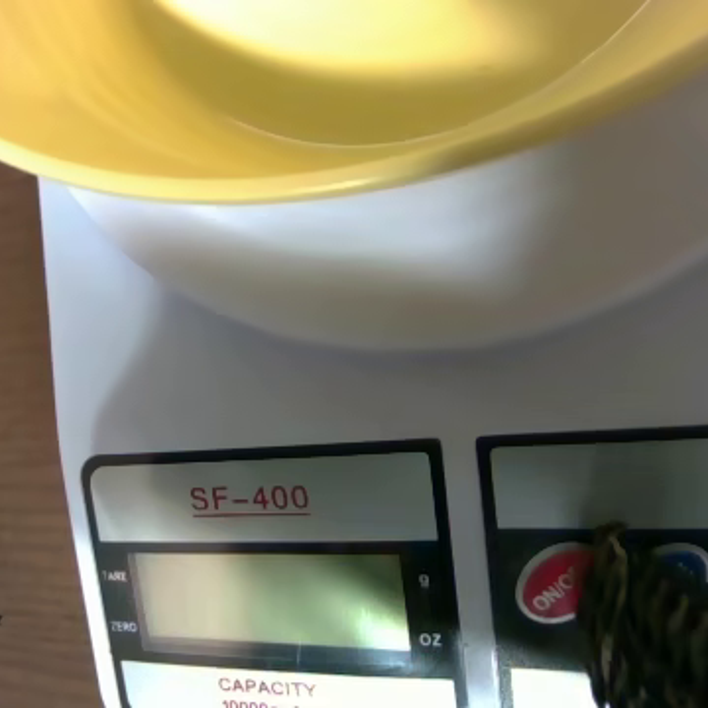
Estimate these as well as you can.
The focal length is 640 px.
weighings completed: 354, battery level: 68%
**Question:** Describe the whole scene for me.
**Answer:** A white digital scale rests on a brown, wood-like surface, with a yellow, round, open container on top of it. The scale's front has a blank screen, printed labels and a red on/off button. A dark, ridged object, probably part of the gripper, covers part of the lower right corner.

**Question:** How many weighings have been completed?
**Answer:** 354 weighings have been completed.

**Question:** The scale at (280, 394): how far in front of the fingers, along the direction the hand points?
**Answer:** 1.0 in

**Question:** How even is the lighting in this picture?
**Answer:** The lighting is uneven, with bright glare inside the yellow container and soft shadows across the white surface below it.

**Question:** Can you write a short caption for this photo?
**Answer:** A yellow bowl-like container sits on a white digital scale.

